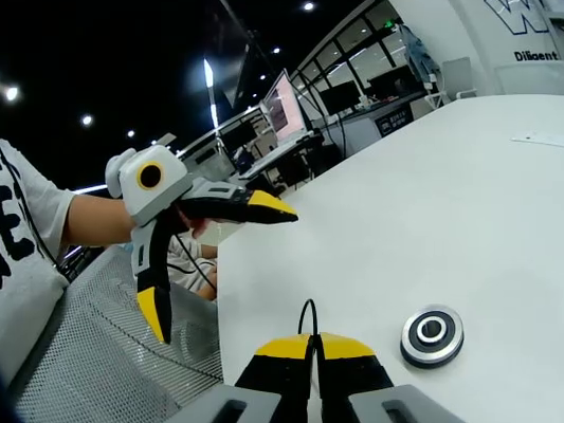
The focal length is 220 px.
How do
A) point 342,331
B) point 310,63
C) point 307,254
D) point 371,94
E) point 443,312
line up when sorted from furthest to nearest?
point 310,63 > point 371,94 > point 307,254 > point 342,331 > point 443,312

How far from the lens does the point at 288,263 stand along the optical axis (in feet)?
1.020

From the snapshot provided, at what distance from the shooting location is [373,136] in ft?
6.294

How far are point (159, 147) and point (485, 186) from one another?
14.98 inches

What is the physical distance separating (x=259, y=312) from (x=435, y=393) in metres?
0.209

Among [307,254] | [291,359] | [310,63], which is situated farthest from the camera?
[310,63]

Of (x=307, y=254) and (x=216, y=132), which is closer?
(x=307, y=254)

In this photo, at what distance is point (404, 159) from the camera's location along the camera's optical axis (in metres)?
0.419

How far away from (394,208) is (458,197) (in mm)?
95

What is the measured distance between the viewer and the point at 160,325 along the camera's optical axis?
133mm

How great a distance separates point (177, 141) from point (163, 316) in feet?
17.657

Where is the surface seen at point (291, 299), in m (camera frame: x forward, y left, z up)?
(0.238, -0.009, -0.099)

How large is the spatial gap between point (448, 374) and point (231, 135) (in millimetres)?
3627

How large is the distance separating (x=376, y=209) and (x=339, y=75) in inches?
175.13

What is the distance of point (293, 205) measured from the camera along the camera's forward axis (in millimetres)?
531

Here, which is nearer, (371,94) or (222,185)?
(222,185)

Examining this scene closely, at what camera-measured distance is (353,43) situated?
298.8cm

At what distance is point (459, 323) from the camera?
0.302ft

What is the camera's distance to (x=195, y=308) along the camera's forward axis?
0.295m

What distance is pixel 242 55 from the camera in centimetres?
52.7

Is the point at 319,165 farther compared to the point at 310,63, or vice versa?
the point at 310,63

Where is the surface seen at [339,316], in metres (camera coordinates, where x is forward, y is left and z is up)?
(0.180, -0.050, -0.094)

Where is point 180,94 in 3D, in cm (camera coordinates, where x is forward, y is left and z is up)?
(336.7, 187.9, 212.5)
